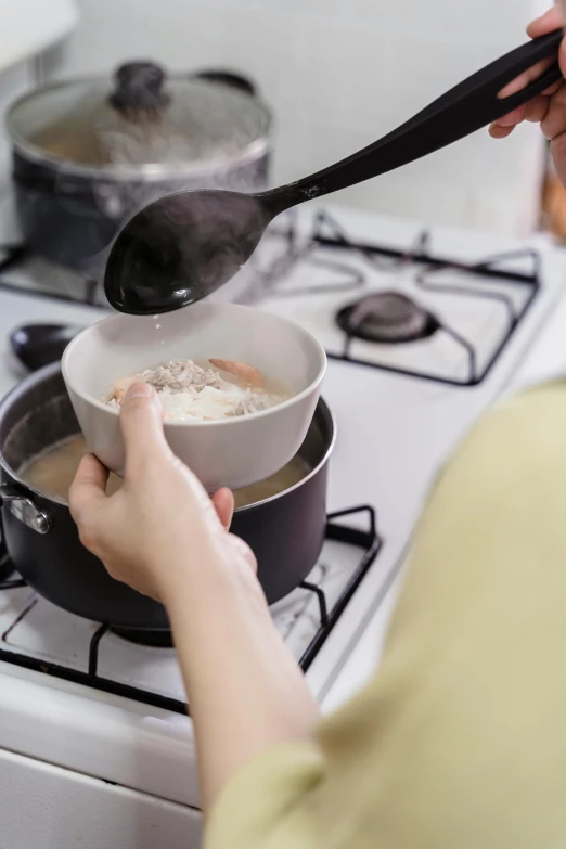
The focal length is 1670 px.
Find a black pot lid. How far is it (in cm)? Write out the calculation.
Location: (139, 123)
Edges: (7, 125), (269, 120)
Span in pixels = sqrt((269 - 7)^2 + (125 - 120)^2) = 262 px
Real span: about 21.9 cm
Depth = focal length * real span / span in pixels = 1670 * 21.9 / 262 = 139.6 cm
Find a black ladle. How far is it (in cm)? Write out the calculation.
Location: (238, 222)
Edges: (107, 291), (556, 56)
Span in pixels = sqrt((556 - 107)^2 + (291 - 56)^2) = 507 px
Real span: about 31.1 cm
Depth = focal length * real span / span in pixels = 1670 * 31.1 / 507 = 102.4 cm
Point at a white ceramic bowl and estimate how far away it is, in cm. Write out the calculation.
Location: (201, 343)
Edges: (62, 367), (316, 401)
Span in pixels = sqrt((316 - 62)^2 + (401 - 367)^2) = 256 px
Real span: about 15.1 cm
Depth = focal length * real span / span in pixels = 1670 * 15.1 / 256 = 98.5 cm
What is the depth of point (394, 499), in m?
1.145
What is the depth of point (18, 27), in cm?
143.5
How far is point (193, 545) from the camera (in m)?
0.833
